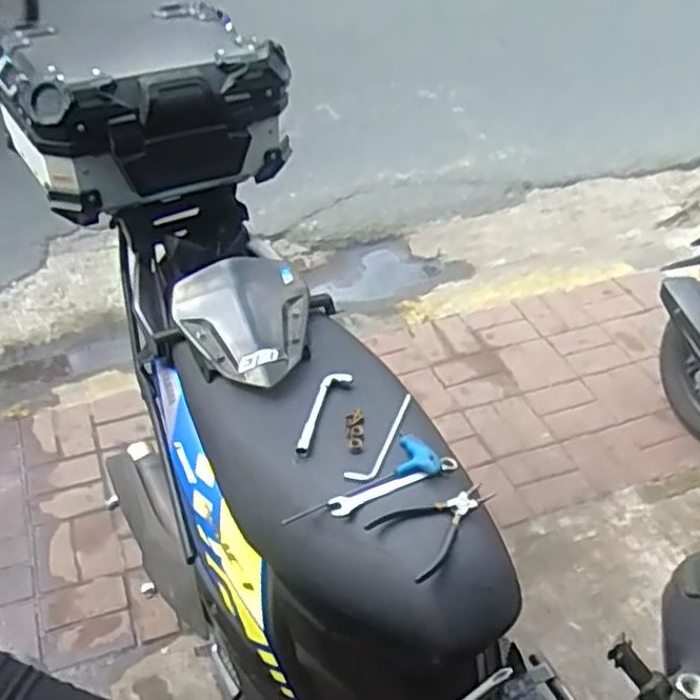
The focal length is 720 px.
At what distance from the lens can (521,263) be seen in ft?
9.10

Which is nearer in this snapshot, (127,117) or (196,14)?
(127,117)

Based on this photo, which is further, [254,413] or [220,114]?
[220,114]

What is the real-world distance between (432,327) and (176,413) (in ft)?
4.77

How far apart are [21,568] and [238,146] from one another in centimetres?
120.8

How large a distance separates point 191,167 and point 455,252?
68.76 inches

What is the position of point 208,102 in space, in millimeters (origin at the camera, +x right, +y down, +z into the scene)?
(-218, -380, 1139)

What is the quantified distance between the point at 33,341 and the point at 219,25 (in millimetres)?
1366

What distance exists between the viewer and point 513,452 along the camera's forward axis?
2011 mm

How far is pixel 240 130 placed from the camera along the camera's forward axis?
117.9 centimetres

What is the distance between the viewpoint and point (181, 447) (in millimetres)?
1083

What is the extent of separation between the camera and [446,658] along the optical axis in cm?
80.2

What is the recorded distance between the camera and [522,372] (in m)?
2.29

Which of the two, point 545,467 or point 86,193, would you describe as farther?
point 545,467

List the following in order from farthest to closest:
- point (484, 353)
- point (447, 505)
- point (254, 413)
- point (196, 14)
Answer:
point (484, 353)
point (196, 14)
point (254, 413)
point (447, 505)

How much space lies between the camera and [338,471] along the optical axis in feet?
2.93

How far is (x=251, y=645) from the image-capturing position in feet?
3.27

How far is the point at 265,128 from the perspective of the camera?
121.6cm

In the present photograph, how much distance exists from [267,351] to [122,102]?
0.42m

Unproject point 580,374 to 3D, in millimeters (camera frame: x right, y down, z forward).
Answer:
(720, 79, 2285)

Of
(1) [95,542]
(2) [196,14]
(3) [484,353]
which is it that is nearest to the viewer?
(2) [196,14]

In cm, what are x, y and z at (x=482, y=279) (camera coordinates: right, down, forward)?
(48.0, -25.1, 266.4)

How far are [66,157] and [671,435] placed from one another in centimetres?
174.4
